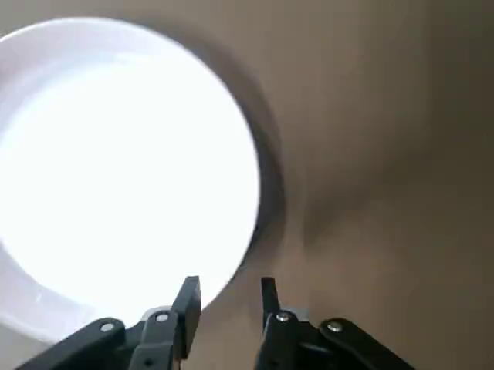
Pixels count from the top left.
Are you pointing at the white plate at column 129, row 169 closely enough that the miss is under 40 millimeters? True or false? False
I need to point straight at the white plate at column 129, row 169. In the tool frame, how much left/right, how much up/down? 65 millimeters to the left, 61 millimeters up
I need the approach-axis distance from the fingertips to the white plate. Around 35 millimeters
